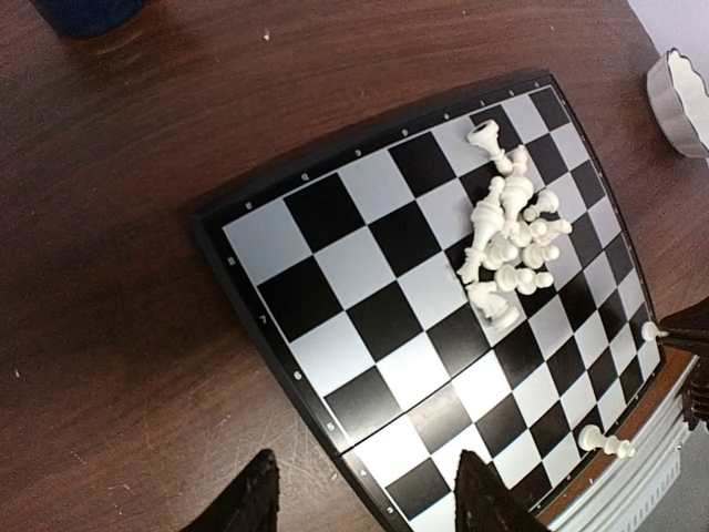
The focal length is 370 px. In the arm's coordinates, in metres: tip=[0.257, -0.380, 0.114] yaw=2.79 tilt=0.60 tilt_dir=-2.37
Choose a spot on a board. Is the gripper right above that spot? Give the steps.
Board: pixel (334, 254)
Going straight down, the gripper lands at: (318, 402)
Gap right in the picture ≈ 0.007 m
Gap up in the picture ≈ 0.074 m
Picture right, in the arm's axes = (cos(yaw), sin(yaw)) = (cos(2.79), sin(2.79)) = (-0.939, 0.344)
Picture up, in the arm's axes = (-sin(yaw), cos(yaw)) = (-0.344, -0.939)
Move = gap right * picture right + gap up * picture up = 0.007 * (-0.939, 0.344) + 0.074 * (-0.344, -0.939) = (-0.032, -0.067) m
Goal = tip + move = (0.257, -0.380) + (-0.032, -0.067) = (0.225, -0.447) m
Distance to move = sqrt((-0.032)^2 + (-0.067)^2) = 0.074 m
Lined up (within 0.02 m)? 0.074 >= 0.02, so no
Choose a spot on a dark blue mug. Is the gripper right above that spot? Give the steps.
Dark blue mug: pixel (84, 22)
Going straight down, the gripper lands at: (318, 402)
Gap right in the picture ≈ -0.157 m
Gap up in the picture ≈ 0.211 m
Picture right, in the arm's axes = (cos(yaw), sin(yaw)) = (cos(2.79), sin(2.79)) = (-0.939, 0.344)
Picture up, in the arm's axes = (-sin(yaw), cos(yaw)) = (-0.344, -0.939)
Move = gap right * picture right + gap up * picture up = -0.157 * (-0.939, 0.344) + 0.211 * (-0.344, -0.939) = (0.075, -0.252) m
Goal = tip + move = (0.257, -0.380) + (0.075, -0.252) = (0.332, -0.632) m
Distance to move = sqrt(0.075^2 + (-0.252)^2) = 0.263 m
Lined up (within 0.02 m)? 0.263 >= 0.02, so no
